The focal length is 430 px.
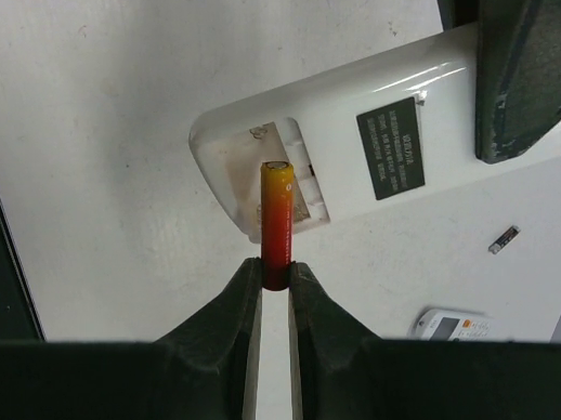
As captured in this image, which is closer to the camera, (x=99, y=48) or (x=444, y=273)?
(x=99, y=48)

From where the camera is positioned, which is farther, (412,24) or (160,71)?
(412,24)

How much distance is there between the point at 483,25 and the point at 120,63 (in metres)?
0.19

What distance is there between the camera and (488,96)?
113 mm

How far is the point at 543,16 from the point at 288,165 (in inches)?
2.84

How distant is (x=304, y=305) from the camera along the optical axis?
9.8cm

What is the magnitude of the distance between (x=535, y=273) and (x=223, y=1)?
1.793ft

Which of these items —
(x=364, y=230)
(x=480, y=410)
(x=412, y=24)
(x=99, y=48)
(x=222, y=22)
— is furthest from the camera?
(x=364, y=230)

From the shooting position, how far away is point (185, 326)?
8.5 centimetres

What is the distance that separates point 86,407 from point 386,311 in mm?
445

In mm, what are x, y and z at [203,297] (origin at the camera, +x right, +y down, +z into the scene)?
(-59, 67, 326)

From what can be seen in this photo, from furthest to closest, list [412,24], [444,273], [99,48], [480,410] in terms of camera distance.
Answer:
[444,273], [412,24], [99,48], [480,410]

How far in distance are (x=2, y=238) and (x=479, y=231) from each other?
1.446 feet

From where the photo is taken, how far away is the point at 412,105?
120mm

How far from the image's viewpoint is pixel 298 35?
276 millimetres

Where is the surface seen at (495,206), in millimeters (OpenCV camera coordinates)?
(236, -4, 464)

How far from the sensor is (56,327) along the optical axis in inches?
11.01

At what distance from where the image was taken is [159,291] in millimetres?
306

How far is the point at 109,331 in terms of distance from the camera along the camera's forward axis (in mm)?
300

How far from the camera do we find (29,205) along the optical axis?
9.50 inches

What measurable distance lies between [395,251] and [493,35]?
1.078 feet

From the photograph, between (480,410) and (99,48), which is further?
(99,48)

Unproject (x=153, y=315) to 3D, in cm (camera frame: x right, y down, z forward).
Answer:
(-9.3, 7.7, 31.2)
